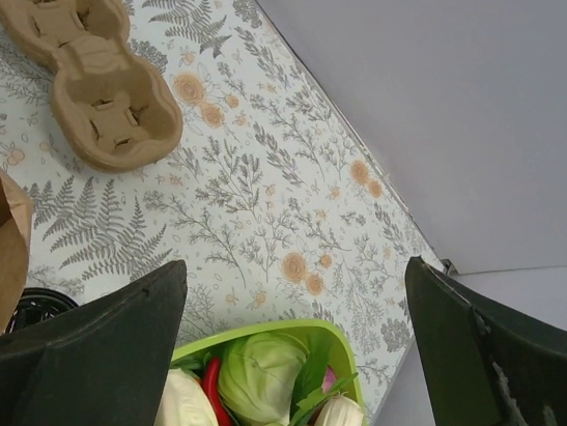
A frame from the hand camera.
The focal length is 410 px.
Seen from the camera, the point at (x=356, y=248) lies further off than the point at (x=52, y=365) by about 0.545 m.
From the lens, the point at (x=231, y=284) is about 0.490 m away.
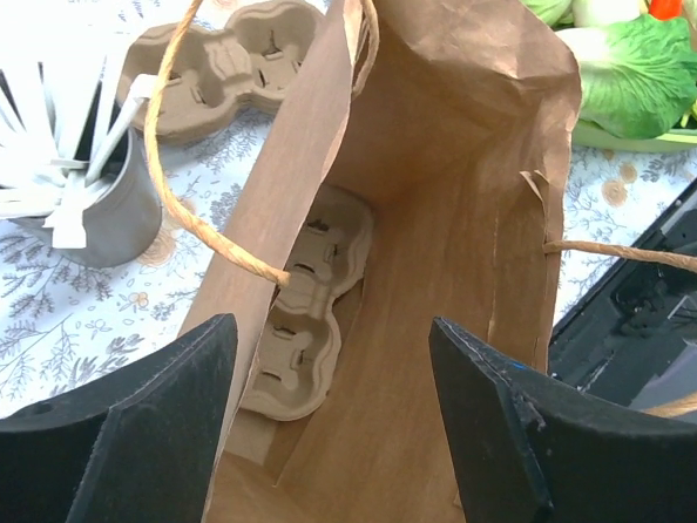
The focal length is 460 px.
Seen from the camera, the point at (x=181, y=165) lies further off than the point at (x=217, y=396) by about 0.329 m.
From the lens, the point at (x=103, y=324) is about 0.408 m away.
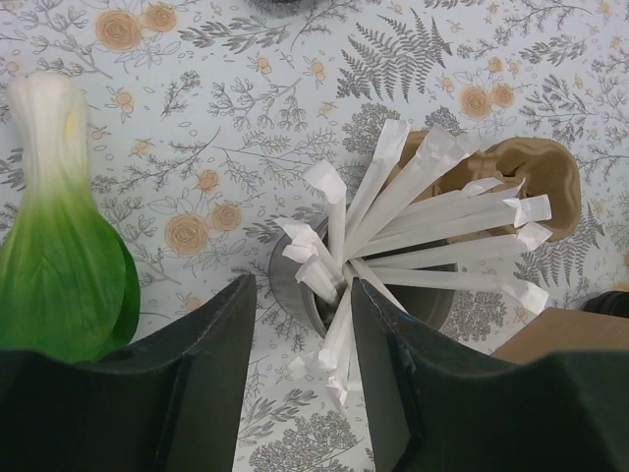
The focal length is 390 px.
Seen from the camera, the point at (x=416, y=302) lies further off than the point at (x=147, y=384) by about 0.226 m.
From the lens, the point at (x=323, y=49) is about 0.408 m away.
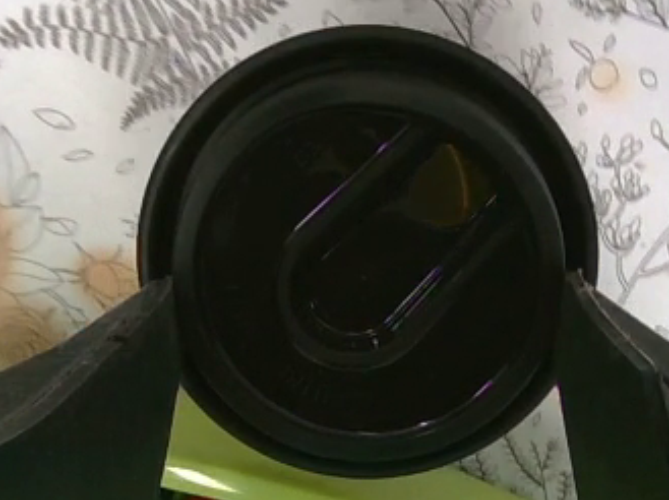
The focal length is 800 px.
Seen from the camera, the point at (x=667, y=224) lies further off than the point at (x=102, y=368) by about 0.144 m.
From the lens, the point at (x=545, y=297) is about 0.142 m away.
